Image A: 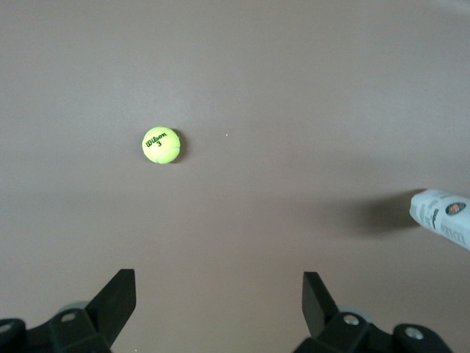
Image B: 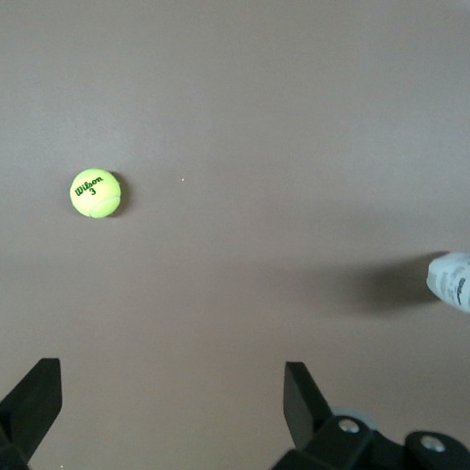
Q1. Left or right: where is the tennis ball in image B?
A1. Left

